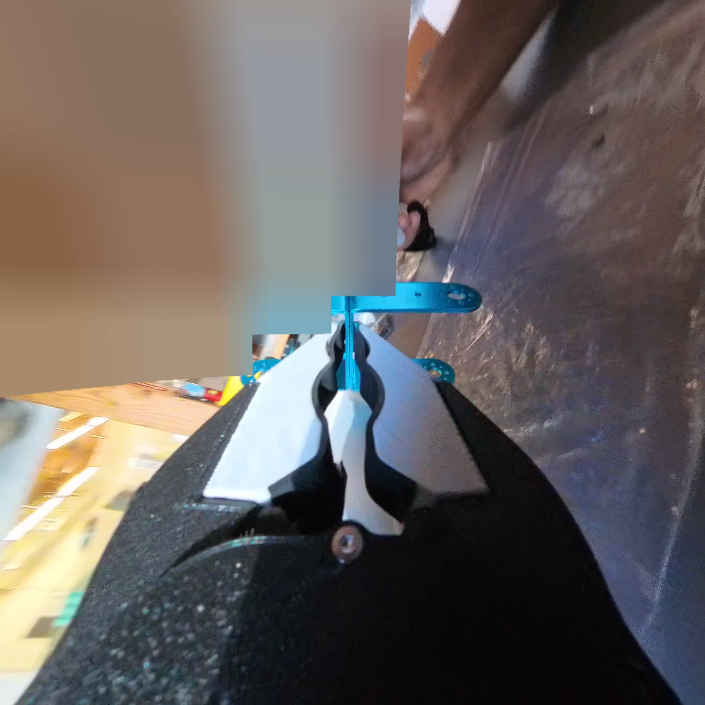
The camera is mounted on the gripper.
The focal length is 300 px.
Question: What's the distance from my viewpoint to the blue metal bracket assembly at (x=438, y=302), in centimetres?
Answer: 14 cm

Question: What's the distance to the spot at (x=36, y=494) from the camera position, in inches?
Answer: 134 in

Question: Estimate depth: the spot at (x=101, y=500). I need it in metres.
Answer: 3.63 m

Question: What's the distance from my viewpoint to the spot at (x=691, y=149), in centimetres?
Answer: 12 cm

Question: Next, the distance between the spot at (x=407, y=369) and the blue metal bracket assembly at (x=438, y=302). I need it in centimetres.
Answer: 5 cm

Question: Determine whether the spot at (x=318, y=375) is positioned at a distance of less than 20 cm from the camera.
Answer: Yes

